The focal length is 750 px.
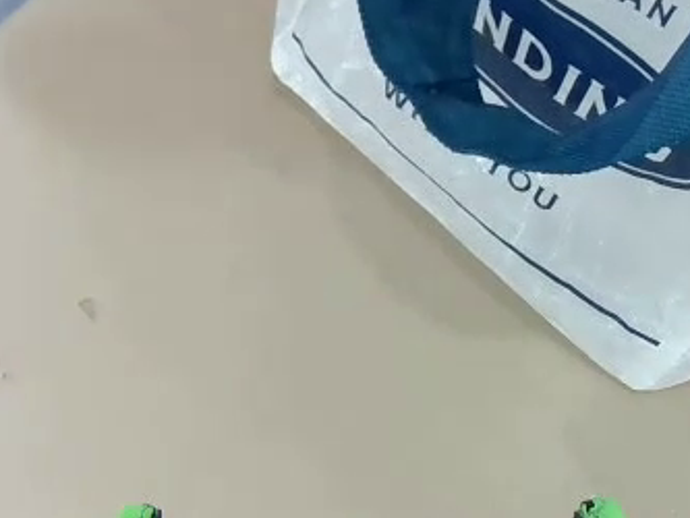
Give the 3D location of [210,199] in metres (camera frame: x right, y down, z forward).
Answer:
(-0.066, -0.029, 0.365)

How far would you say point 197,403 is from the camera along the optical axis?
1.096 feet

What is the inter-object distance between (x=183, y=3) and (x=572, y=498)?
1.086 feet

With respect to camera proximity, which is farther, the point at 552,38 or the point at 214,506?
the point at 214,506

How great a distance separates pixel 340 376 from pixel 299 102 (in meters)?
0.140

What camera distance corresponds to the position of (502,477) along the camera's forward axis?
1.017 feet

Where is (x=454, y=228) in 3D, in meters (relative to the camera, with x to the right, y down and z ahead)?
(0.050, -0.014, 0.343)

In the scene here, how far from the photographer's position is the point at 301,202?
0.359 meters

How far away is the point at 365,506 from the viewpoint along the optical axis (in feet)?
1.022

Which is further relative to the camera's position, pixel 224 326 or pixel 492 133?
pixel 224 326

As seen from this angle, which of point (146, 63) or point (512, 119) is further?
point (146, 63)

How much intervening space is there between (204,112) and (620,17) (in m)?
0.236

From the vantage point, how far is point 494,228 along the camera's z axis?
1.100ft

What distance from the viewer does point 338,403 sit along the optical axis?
12.88 inches

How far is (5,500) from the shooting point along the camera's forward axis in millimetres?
326

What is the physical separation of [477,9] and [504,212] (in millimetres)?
112

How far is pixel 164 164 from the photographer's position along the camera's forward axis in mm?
374

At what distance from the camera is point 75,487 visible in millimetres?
326

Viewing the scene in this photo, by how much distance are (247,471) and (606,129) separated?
213 mm

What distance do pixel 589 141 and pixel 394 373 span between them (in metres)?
0.158

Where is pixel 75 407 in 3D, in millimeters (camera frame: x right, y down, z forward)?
(-129, 70, 339)
